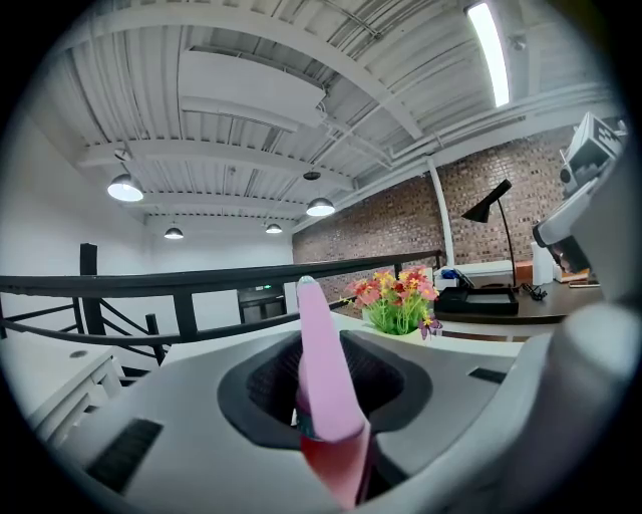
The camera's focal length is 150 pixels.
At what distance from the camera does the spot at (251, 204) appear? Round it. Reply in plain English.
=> Close to 3.9 m.
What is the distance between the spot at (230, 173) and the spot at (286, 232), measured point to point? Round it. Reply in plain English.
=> Roughly 3.4 m in a straight line.
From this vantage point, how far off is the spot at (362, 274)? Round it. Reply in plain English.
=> Around 3.4 m.
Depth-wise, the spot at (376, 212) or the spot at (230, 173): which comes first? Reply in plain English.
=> It's the spot at (230, 173).
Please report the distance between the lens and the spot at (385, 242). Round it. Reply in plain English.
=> Approximately 3.2 m.
